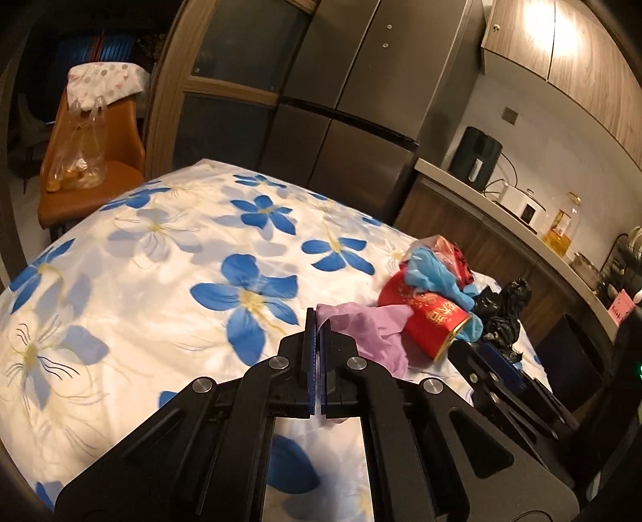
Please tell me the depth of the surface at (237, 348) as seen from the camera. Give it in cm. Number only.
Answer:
15
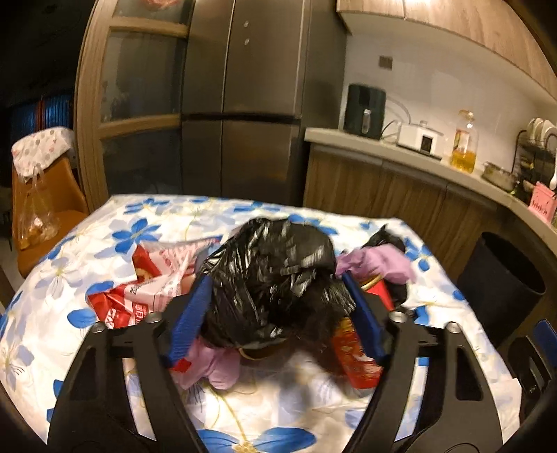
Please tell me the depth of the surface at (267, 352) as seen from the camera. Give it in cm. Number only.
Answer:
15
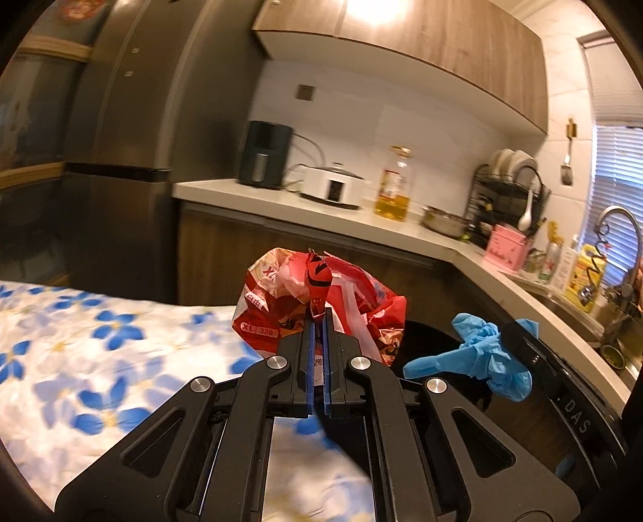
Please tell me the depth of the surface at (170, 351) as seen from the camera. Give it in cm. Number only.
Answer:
29
